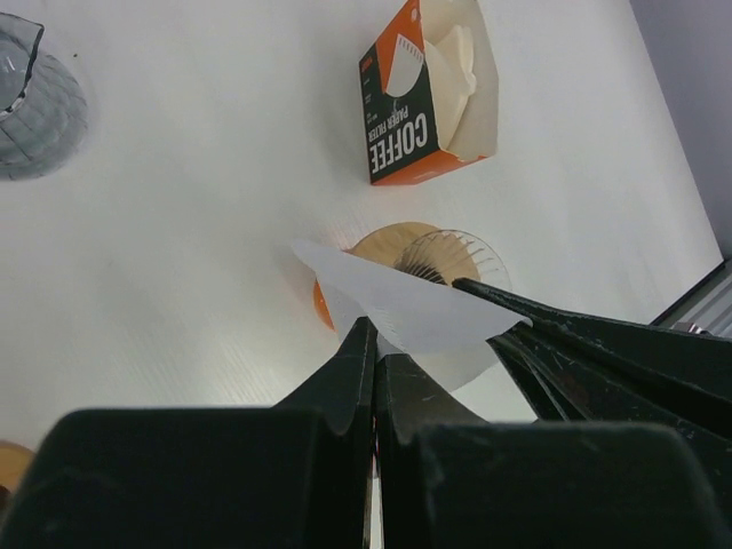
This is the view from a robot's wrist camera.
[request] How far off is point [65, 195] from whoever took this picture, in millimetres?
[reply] roughly 368 mm
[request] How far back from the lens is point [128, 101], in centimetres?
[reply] roughly 38.7 cm
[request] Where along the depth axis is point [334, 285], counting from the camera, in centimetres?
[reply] roughly 17.3 cm
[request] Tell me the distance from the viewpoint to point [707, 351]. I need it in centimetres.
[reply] roughly 12.3 cm
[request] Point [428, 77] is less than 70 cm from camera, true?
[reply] yes
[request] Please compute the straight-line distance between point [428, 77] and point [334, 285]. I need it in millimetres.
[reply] roughly 251 mm
